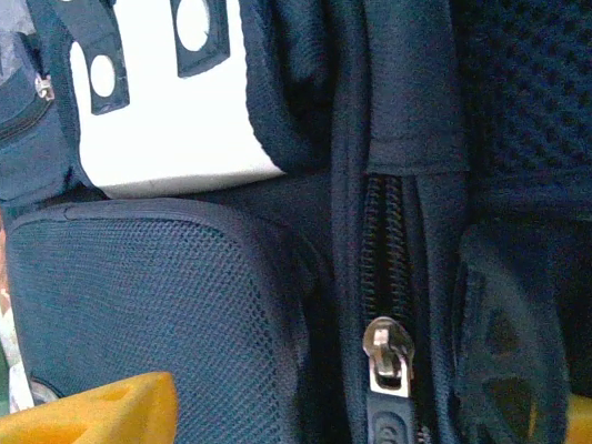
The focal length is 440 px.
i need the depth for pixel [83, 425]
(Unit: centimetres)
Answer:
7.0 centimetres
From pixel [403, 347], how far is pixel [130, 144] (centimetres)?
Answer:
11.0 centimetres
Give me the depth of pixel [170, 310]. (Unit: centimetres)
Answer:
13.5 centimetres
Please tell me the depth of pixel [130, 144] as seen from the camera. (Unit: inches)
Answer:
5.8 inches
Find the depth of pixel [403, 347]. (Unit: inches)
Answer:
3.3 inches
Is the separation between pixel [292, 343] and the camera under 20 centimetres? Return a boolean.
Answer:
true
